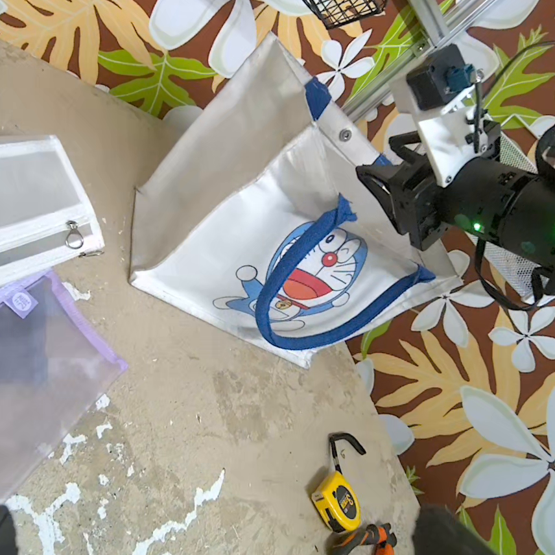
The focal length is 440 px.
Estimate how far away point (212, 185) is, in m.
0.444
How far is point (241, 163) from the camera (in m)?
0.420
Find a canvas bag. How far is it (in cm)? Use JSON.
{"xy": [270, 248], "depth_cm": 44.6}
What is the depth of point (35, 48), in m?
0.557
